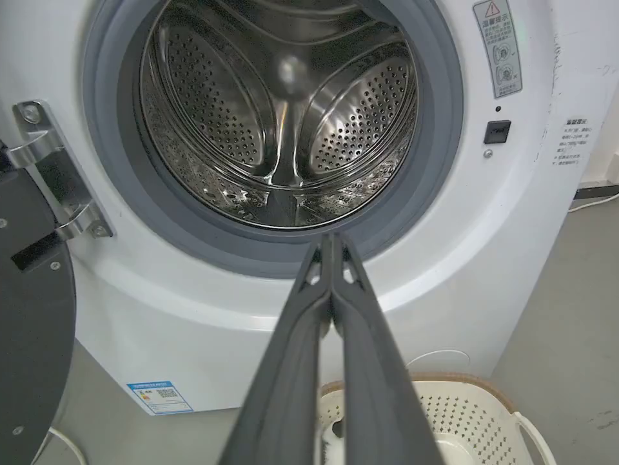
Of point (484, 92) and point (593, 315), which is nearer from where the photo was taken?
point (484, 92)

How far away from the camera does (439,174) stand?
0.309 meters

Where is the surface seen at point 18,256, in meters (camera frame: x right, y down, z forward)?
(-0.243, 0.020, 0.275)

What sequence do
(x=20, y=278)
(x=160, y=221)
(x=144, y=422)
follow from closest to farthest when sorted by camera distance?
1. (x=20, y=278)
2. (x=160, y=221)
3. (x=144, y=422)

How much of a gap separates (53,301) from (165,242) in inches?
4.24

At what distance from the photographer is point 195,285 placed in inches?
15.71

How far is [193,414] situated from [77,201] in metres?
0.447

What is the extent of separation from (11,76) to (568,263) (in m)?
1.043

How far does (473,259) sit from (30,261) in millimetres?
435

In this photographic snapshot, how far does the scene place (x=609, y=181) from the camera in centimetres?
88.8

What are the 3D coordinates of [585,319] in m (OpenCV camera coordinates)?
(0.595, 0.190, 0.623)

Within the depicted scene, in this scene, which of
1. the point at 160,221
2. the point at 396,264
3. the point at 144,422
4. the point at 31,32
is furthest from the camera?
the point at 144,422

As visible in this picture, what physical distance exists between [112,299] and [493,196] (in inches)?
17.49

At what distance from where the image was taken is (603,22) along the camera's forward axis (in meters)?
0.209

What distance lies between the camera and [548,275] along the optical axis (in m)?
0.722

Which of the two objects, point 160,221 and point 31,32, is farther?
point 160,221

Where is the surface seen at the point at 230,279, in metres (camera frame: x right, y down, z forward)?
(-0.097, 0.058, 0.396)

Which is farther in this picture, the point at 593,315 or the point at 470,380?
the point at 593,315

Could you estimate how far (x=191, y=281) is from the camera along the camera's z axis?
0.395m

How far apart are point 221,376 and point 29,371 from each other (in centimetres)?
24.7

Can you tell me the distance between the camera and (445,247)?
0.366 metres

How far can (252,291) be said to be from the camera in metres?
0.408

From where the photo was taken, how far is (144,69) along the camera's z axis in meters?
0.304
